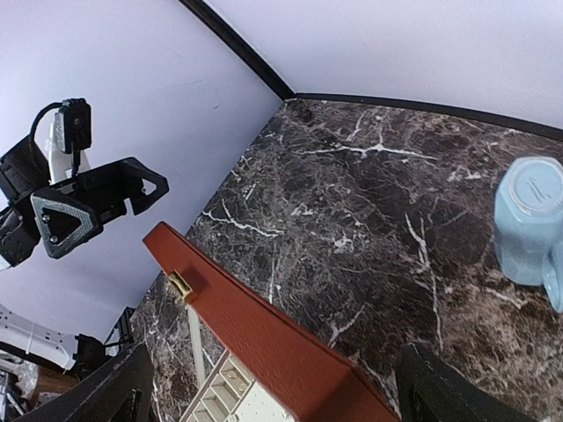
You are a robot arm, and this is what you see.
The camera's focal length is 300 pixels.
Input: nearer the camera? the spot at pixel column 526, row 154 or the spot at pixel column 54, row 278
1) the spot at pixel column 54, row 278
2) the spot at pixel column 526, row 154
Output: 2)
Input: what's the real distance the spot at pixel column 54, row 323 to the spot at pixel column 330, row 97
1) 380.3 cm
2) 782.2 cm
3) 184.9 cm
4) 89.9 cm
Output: 4)
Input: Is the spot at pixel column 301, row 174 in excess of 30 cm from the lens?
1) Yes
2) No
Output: 1)
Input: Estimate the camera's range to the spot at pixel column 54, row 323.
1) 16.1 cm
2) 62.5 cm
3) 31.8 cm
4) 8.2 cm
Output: 2)
